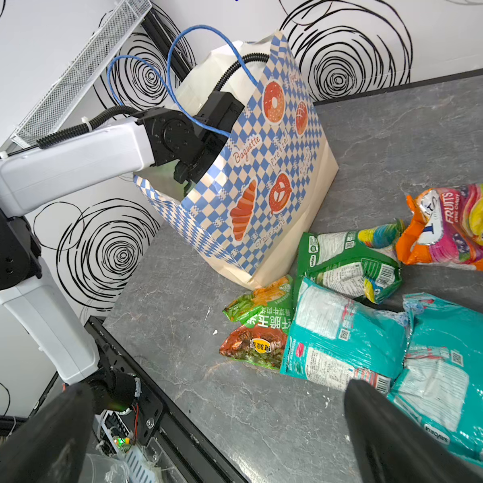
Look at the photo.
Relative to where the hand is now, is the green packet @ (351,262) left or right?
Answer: Right
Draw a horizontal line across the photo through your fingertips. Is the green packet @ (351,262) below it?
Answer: No
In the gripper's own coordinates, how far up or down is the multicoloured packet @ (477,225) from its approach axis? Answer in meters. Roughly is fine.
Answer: Down 0.05 metres
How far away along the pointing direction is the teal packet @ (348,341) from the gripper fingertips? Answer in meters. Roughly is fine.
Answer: 0.17 metres
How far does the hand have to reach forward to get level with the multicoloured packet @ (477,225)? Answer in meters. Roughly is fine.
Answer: 0.24 metres
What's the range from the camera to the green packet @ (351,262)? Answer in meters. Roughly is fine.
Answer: 0.37 metres
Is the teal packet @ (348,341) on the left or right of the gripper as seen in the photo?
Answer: Right
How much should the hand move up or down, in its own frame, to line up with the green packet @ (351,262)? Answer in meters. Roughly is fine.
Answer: Down 0.11 metres
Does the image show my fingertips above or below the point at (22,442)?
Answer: Above
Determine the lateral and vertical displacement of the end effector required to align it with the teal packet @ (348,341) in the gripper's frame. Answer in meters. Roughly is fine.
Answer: Right 0.16 metres; down 0.16 metres
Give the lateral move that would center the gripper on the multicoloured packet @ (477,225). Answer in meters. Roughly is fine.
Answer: Right 0.32 metres
